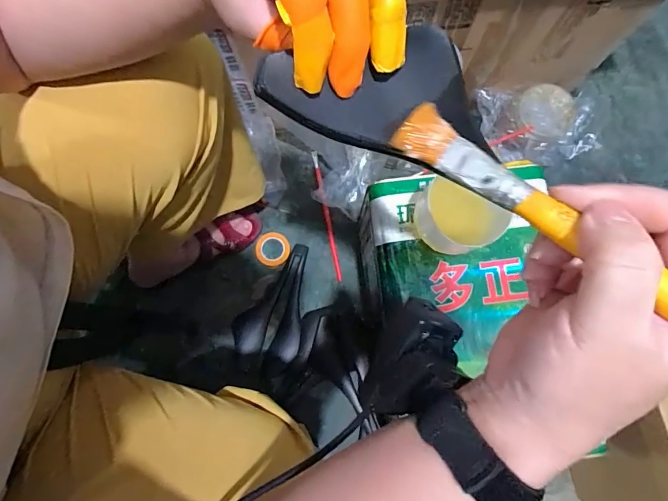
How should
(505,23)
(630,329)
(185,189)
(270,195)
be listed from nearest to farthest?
(630,329), (185,189), (505,23), (270,195)

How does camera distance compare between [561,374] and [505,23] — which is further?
[505,23]

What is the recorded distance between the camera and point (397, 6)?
17.6cm

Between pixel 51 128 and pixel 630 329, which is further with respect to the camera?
pixel 51 128

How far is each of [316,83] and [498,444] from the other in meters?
0.18

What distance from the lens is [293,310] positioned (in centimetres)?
70.7

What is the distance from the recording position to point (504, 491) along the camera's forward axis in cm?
17.0

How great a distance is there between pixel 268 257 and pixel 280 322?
11.7cm

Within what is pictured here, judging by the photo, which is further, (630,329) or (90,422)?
(90,422)

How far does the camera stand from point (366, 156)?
2.165 ft

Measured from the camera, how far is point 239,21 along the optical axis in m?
0.20

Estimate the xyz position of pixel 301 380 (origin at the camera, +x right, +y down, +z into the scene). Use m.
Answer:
(-0.056, 0.223, 0.679)

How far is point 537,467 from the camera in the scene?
16.5cm

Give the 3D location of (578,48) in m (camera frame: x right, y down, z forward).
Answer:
(0.392, -0.324, 0.621)

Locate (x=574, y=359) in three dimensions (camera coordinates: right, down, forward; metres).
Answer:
(0.089, 0.040, 0.147)

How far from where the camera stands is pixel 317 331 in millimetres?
694

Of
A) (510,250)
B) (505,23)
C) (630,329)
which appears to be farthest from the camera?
(505,23)

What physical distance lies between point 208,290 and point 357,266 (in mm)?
271

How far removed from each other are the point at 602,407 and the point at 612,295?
0.138ft

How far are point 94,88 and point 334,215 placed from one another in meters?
0.47

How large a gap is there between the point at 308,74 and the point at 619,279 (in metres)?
0.15

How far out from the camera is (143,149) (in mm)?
342

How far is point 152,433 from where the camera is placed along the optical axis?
33.2 centimetres
